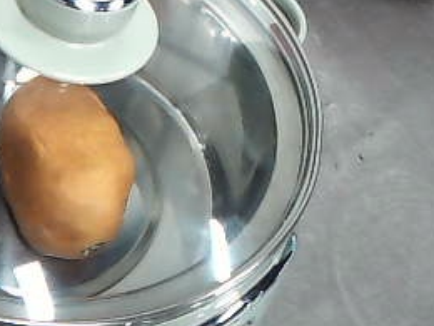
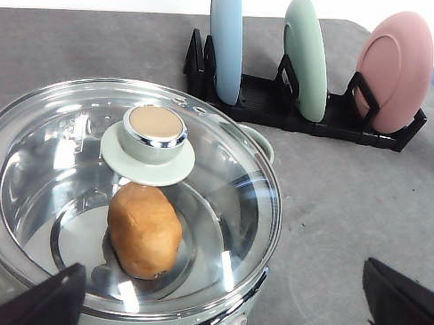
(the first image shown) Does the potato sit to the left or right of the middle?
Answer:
left
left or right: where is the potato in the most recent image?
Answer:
left
